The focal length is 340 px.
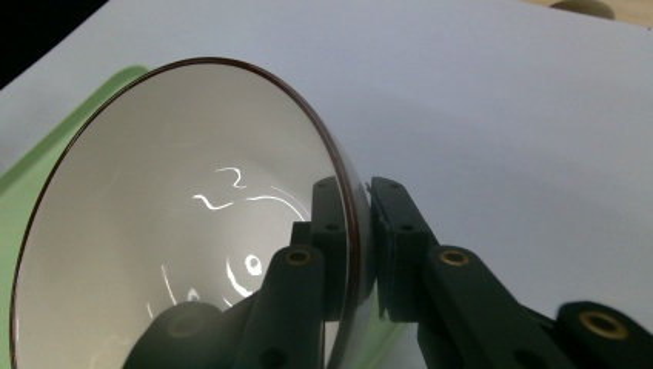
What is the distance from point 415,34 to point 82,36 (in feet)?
1.447

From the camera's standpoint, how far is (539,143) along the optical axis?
0.202m

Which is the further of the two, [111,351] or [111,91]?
[111,91]

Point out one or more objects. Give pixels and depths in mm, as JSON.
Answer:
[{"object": "porcelain", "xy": [358, 254], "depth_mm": 74}]

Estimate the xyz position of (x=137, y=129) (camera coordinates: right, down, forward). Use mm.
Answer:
(-76, -22, 134)

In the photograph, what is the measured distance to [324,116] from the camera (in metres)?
0.261

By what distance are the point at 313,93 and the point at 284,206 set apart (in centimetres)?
16.3

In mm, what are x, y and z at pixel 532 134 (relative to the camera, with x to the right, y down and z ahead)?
(128, -31, 206)

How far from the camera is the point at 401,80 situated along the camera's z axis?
0.835ft

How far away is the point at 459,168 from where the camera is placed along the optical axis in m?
0.210

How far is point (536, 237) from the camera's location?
7.09 inches

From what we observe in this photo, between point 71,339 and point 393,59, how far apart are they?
0.260 m

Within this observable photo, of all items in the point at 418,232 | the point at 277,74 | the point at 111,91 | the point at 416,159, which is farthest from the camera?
the point at 111,91

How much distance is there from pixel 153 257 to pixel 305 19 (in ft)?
0.862

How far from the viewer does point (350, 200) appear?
79mm

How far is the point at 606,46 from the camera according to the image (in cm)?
21.8

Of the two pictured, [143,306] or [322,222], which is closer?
[322,222]

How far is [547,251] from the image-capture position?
0.176 m
